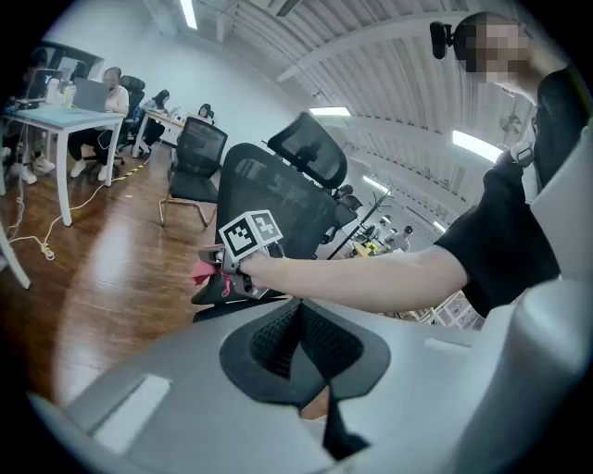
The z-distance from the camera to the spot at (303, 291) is 0.2 meters.
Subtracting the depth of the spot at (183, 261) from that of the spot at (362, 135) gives 2.2 meters.
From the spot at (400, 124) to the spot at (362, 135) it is 1.5 meters.
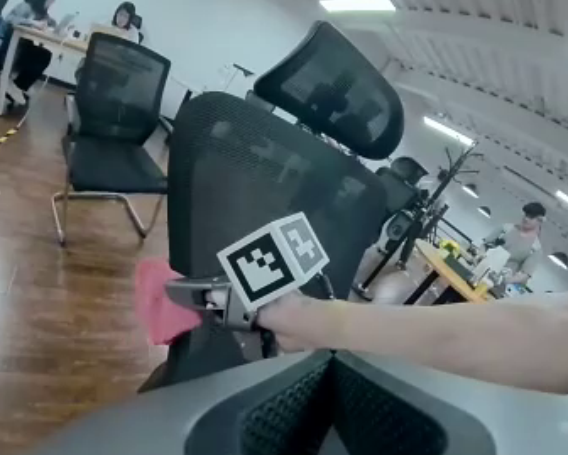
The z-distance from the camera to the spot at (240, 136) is 0.4 meters.
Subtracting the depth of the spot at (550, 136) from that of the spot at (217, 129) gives -1.7 meters.
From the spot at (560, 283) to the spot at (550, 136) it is 3.1 meters.
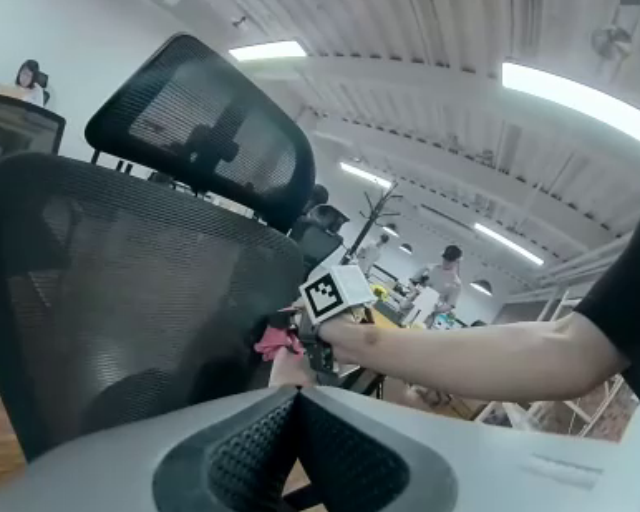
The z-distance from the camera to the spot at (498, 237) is 3.9 meters.
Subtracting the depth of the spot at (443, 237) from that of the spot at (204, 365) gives -4.3 meters.
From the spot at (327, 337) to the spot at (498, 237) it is 4.7 meters.
